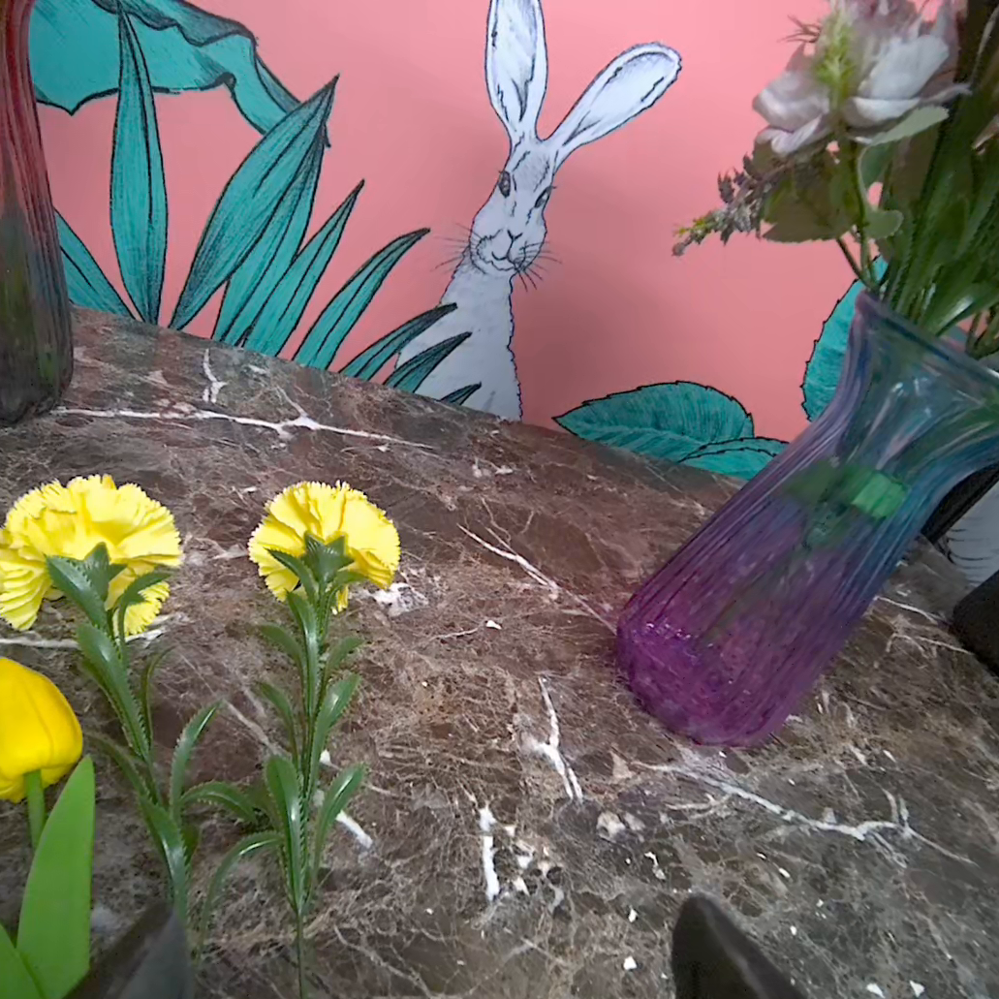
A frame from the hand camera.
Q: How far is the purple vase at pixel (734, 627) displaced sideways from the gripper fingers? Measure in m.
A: Right: 0.160 m.
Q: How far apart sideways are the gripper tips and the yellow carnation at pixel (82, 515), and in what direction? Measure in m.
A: Left: 0.136 m.
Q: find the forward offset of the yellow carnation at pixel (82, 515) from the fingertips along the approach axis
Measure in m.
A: Around 0.179 m.
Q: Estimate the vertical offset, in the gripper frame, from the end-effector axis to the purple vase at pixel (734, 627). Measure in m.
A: Down: 0.091 m.
